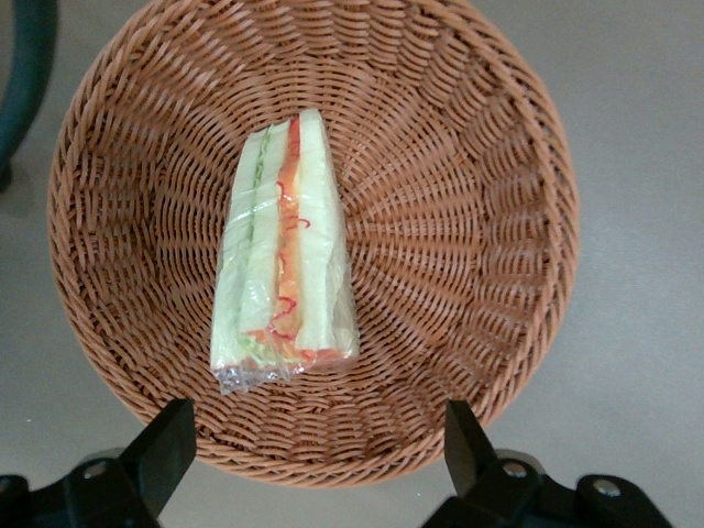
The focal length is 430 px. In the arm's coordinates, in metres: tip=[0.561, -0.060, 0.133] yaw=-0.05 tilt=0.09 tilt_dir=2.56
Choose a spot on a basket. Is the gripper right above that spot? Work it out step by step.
Basket: at (484, 231)
Spot straight below the gripper: (351, 322)
Gap right in the picture ≈ 0.085 m
Gap up in the picture ≈ 0.062 m
Picture right, in the arm's axes = (cos(yaw), sin(yaw)) = (cos(-0.05), sin(-0.05)) = (0.999, -0.050)
Picture up, in the arm's axes = (-sin(yaw), cos(yaw)) = (0.050, 0.999)
Move = gap right × picture right + gap up × picture up = 0.085 × (0.999, -0.050) + 0.062 × (0.050, 0.999) = (0.088, 0.058) m
Goal = tip + move = (0.561, -0.060) + (0.088, 0.058) = (0.649, -0.002) m
Length of the move = √(0.088² + 0.058²) = 0.105 m
Lined up (within 0.02 m)? 0.105 ≥ 0.02, so no
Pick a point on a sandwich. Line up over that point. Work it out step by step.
Sandwich: at (284, 259)
Spot straight below the gripper: (351, 322)
Gap right in the picture ≈ -0.019 m
Gap up in the picture ≈ 0.055 m
Picture right, in the arm's axes = (cos(yaw), sin(yaw)) = (cos(-0.05), sin(-0.05)) = (0.999, -0.050)
Picture up, in the arm's axes = (-sin(yaw), cos(yaw)) = (0.050, 0.999)
Move = gap right × picture right + gap up × picture up = -0.019 × (0.999, -0.050) + 0.055 × (0.050, 0.999) = (-0.016, 0.056) m
Goal = tip + move = (0.561, -0.060) + (-0.016, 0.056) = (0.545, -0.004) m
Length of the move = √((-0.016)² + 0.056²) = 0.058 m
Lined up already (within 0.02 m)? 0.058 ≥ 0.02, so no
